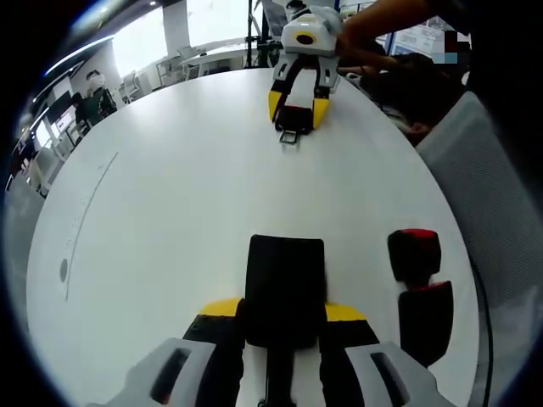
Query: is pixel (223, 270) closer than 30 cm to the camera
True or false?
Result: True.
Query: is pixel (310, 127) closer than 10 cm to the camera
True or false?
Result: False.
Query: is pixel (162, 185) closer than 38 cm to the camera
True or false?
Result: True.
Query: is pixel (227, 225) closer than 20 cm to the camera
True or false?
Result: True.
Query: is pixel (339, 273) closer than 20 cm to the camera
True or false?
Result: True.
Query: is pixel (174, 165) closer than 9 cm to the camera
True or false?
Result: False.
Query: How far away from the viewer does pixel (169, 82) sit?
Result: 251.0 cm.
Query: how far apart pixel (162, 185) and pixel (227, 225)
Result: 11.1 cm.
